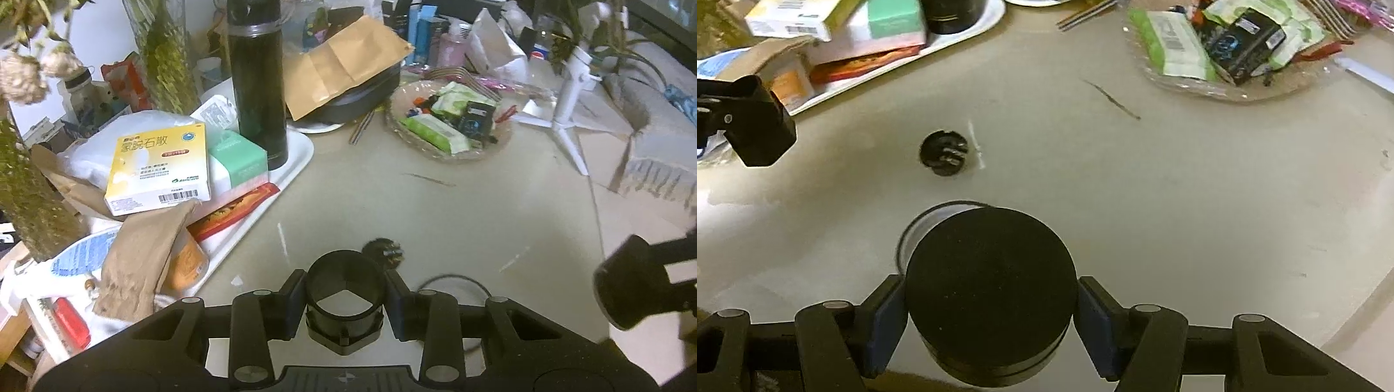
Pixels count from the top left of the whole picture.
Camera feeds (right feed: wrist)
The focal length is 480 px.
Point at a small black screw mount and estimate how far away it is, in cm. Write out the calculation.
Position in the image: (944, 152)
Opposite edges: (938, 175), (949, 130)
Apparent size = sqrt((949 - 938)^2 + (175 - 130)^2) = 46 px
True size: about 3.8 cm
Depth = focal length * true size / apparent size = 480 * 3.8 / 46 = 39.7 cm
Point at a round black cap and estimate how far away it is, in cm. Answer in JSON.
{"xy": [989, 294], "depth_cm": 12.5}
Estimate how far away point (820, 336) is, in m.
0.082
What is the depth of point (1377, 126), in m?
0.355
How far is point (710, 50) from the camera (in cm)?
54.0
